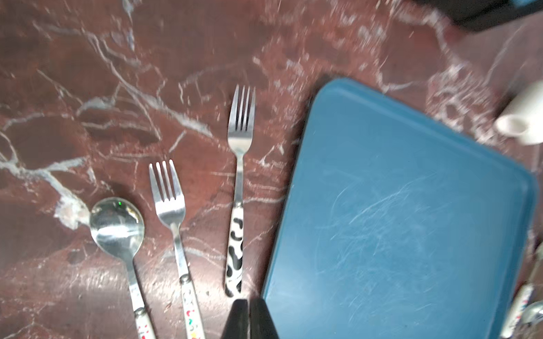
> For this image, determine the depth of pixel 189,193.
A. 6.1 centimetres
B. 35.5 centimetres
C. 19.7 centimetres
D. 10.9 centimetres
C
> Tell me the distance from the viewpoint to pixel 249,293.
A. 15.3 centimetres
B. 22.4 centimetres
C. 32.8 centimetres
B
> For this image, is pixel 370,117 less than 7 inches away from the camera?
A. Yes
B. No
B
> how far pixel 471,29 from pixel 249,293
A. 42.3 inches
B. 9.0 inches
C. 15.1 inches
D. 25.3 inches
C
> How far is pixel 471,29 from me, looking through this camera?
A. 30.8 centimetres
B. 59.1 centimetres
A
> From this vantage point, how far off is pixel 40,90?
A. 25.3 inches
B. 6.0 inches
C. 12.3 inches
B
